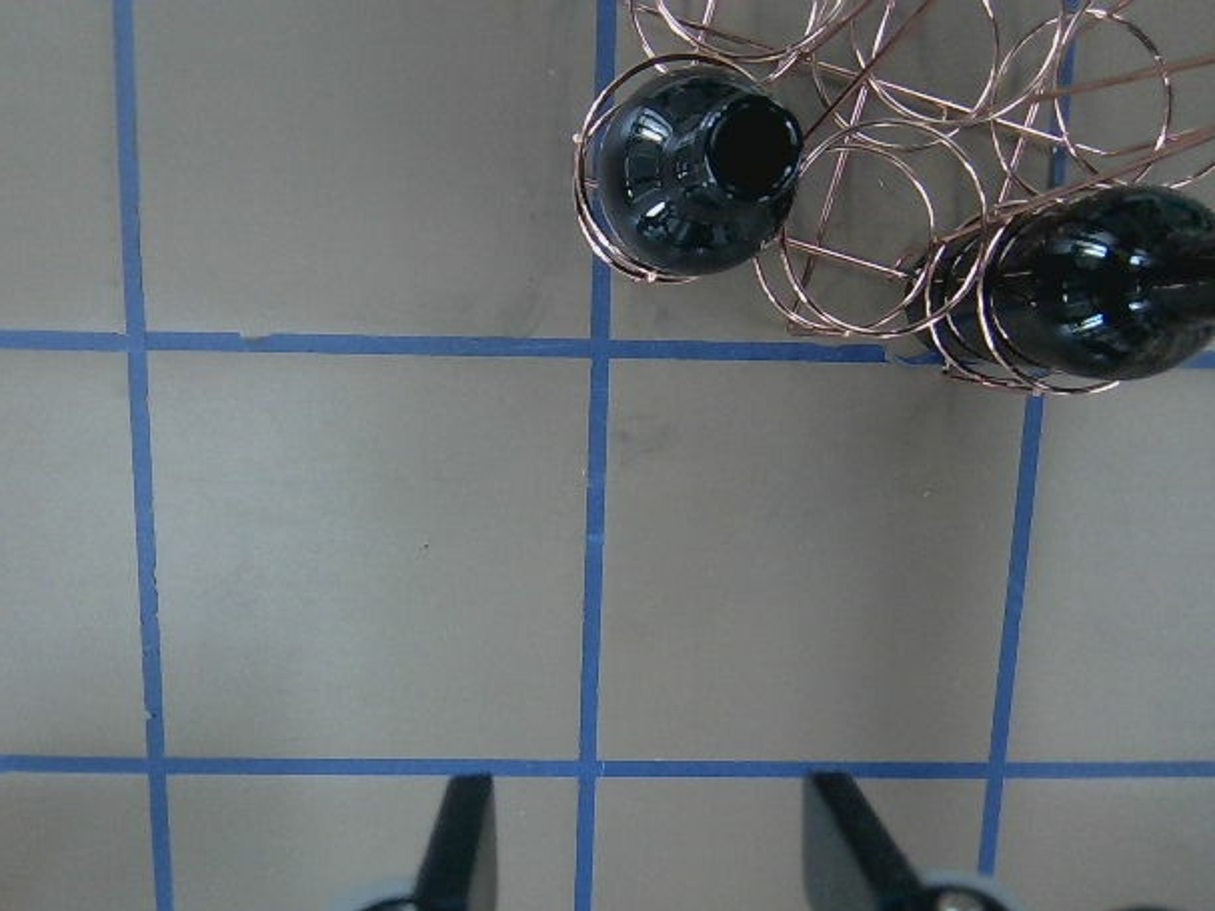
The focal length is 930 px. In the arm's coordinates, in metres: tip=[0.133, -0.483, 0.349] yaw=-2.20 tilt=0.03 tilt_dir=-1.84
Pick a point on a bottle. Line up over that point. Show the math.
Bottle: at (697, 155)
Going straight down, the gripper lands at: (586, 521)
Offset right in the image ≈ 0.025 m
Offset up in the image ≈ 0.133 m
Image right, in the arm's axes = (cos(yaw), sin(yaw)) = (cos(-2.20), sin(-2.20)) = (-0.589, -0.808)
Image up, in the arm's axes = (-sin(yaw), cos(yaw)) = (0.808, -0.589)
Move = offset right × image right + offset up × image up = 0.025 × (-0.589, -0.808) + 0.133 × (0.808, -0.589) = (0.093, -0.099) m
Target = tip + move = (0.133, -0.483) + (0.093, -0.099) = (0.226, -0.582) m
Length of the move = √(0.093² + (-0.099)²) = 0.136 m
Lined up before the move (within 0.02 m)? 0.136 ≥ 0.02, so no
